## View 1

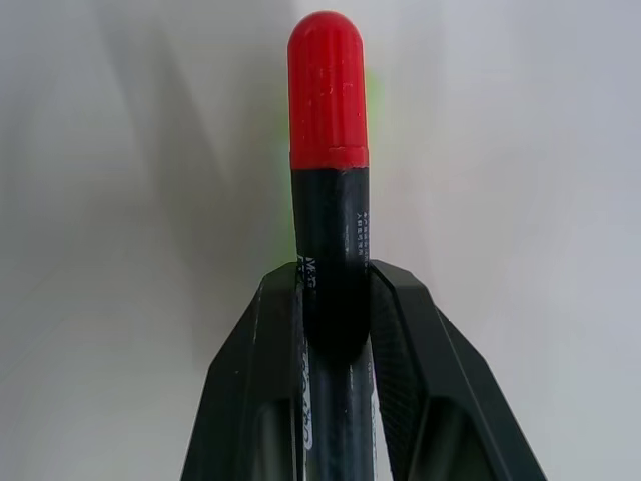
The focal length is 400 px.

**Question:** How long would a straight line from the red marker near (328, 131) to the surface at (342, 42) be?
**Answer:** About 19 millimetres, straight-line.

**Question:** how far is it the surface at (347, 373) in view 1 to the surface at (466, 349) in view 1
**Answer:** ~32 millimetres

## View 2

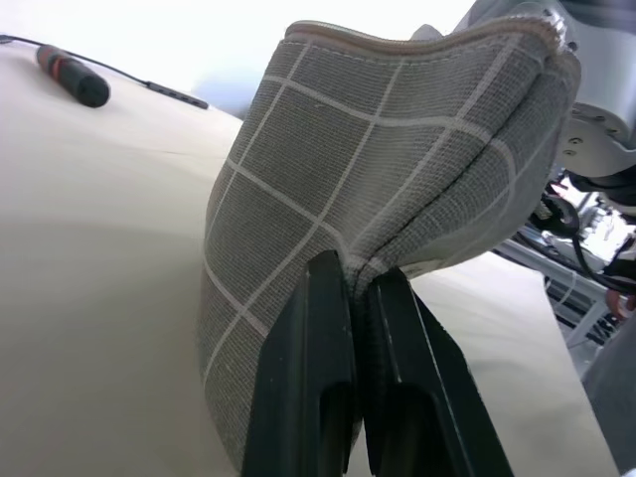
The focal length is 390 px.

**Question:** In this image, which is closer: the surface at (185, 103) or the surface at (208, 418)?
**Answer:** The surface at (208, 418) is in front.

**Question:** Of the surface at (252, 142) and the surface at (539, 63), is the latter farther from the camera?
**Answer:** no

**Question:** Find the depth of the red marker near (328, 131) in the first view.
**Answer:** Its depth is about 83 millimetres.

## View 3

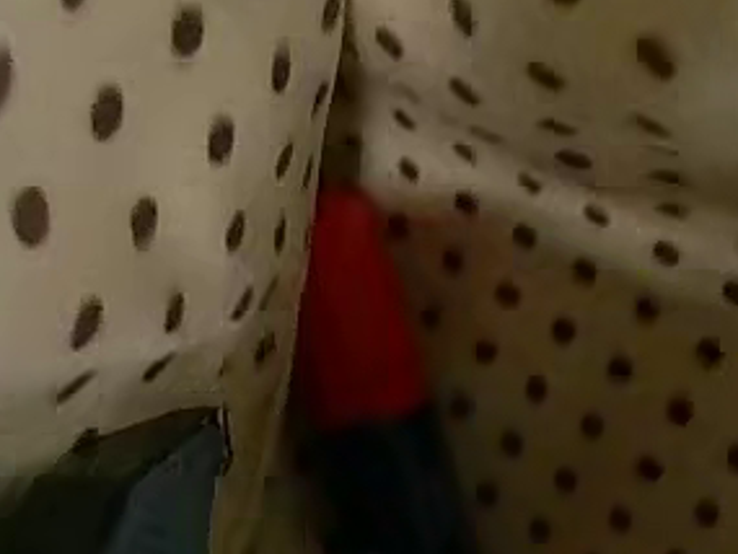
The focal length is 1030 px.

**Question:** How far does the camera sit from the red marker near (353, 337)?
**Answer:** 133 millimetres or so.

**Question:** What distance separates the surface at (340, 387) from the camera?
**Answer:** Around 133 millimetres.

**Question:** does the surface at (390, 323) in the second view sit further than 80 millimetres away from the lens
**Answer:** no

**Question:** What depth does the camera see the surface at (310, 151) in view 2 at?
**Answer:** That's 130 millimetres.

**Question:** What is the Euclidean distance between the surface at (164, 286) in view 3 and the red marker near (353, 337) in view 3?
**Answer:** I get 44 millimetres.

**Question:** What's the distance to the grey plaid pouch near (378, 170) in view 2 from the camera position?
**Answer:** The depth is 99 millimetres.

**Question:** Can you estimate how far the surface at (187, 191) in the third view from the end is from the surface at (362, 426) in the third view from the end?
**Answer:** I get 94 millimetres.

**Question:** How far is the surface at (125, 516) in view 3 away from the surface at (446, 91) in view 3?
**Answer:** About 60 millimetres apart.

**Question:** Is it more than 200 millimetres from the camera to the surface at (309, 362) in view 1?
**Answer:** no

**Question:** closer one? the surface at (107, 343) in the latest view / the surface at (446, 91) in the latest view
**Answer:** The surface at (107, 343) in the latest view is the nearer one.

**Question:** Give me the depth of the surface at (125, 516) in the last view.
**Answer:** The depth is 74 millimetres.

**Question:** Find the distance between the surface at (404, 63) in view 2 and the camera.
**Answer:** The depth is 112 millimetres.

